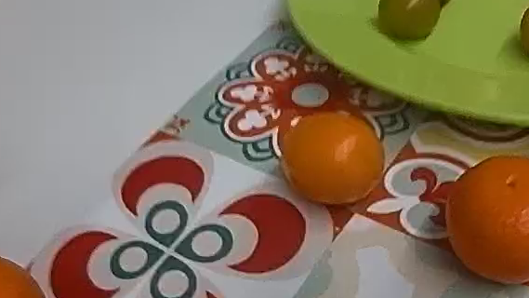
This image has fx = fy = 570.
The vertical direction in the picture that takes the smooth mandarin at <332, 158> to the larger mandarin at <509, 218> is down.
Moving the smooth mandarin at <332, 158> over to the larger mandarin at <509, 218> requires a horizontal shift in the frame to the right.
